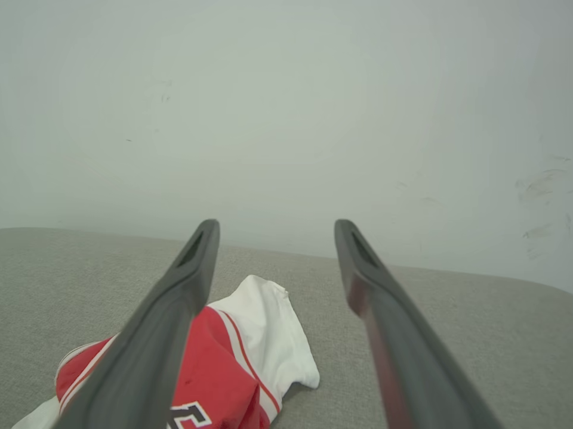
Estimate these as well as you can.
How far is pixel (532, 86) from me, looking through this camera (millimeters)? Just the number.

490

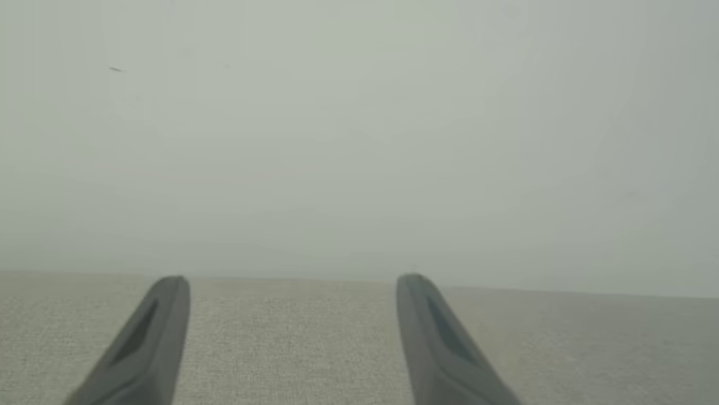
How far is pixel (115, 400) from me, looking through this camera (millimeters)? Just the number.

70

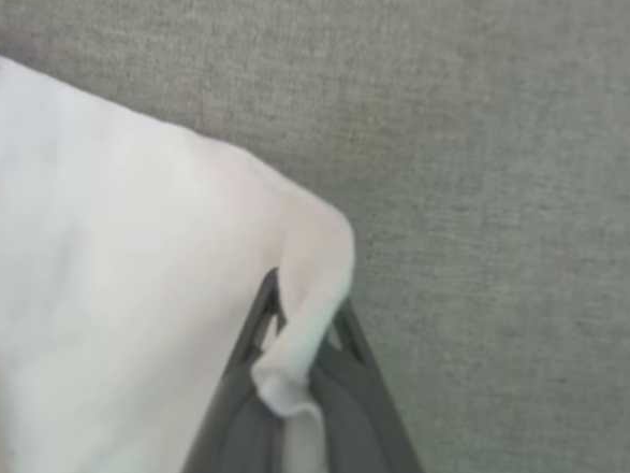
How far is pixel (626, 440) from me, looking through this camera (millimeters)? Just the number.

138

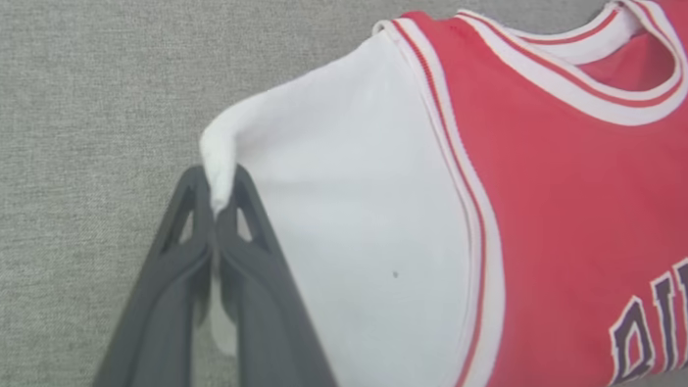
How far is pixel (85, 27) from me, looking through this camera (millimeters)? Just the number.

207

